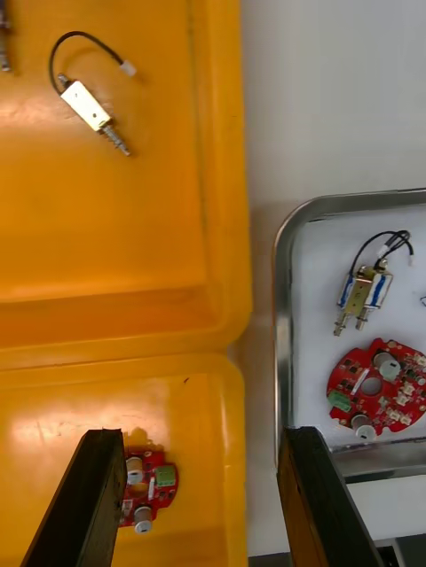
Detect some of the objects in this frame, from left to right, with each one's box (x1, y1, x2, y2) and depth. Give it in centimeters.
yellow plastic tray: [0, 354, 246, 567]; 30.6 cm
yellow plastic tray: [0, 0, 250, 369]; 26.1 cm
red circuit board: [120, 447, 178, 527]; 32.5 cm
silver metal tray: [272, 189, 426, 483]; 32.0 cm
red circuit board: [327, 338, 426, 435]; 29.8 cm

